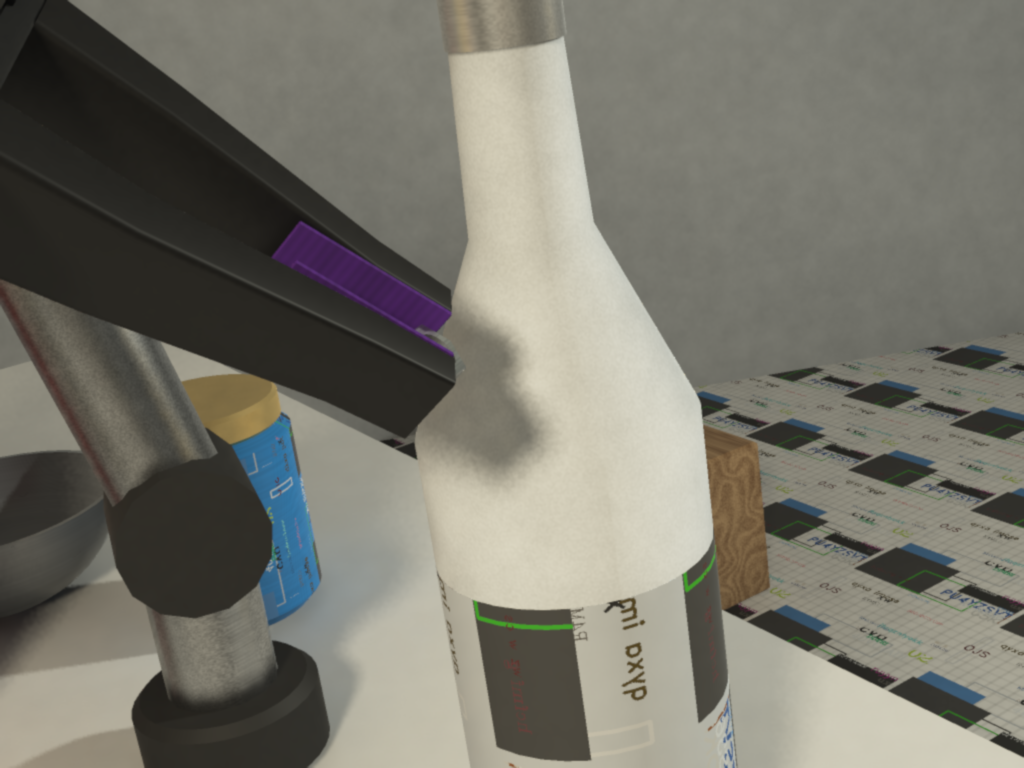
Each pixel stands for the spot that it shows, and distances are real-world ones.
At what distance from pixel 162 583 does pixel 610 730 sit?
0.730 feet

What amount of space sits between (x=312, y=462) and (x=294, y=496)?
0.209 metres

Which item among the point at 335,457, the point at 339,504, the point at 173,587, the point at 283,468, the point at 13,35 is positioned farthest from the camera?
the point at 335,457

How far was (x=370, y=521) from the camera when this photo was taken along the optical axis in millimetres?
787

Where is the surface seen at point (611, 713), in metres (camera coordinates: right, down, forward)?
(0.025, 0.084, 0.352)

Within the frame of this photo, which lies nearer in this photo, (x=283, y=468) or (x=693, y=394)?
(x=693, y=394)

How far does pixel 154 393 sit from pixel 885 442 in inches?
98.27

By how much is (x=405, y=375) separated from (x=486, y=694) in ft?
0.437

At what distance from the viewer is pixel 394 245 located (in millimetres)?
3118

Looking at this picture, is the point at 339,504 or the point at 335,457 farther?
the point at 335,457

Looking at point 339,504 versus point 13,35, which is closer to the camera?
point 13,35

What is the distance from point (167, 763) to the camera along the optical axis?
0.539m

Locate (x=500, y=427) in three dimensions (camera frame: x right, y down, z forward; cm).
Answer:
(-0.3, 1.1, 33.5)

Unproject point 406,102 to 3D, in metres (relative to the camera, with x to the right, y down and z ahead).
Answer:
(-0.230, -0.614, 3.024)

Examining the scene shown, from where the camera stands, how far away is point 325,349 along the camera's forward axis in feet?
0.829

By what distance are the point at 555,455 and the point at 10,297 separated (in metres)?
0.245

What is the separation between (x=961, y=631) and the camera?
2.110 m

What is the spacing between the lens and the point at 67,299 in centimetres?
23.2

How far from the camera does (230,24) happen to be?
2.933 meters

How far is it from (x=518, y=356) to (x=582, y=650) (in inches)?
2.99

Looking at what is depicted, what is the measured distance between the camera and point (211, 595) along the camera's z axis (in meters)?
0.521

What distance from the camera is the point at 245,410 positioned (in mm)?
654

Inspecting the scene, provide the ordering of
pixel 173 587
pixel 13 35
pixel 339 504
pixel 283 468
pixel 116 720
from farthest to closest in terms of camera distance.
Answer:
1. pixel 339 504
2. pixel 283 468
3. pixel 116 720
4. pixel 173 587
5. pixel 13 35
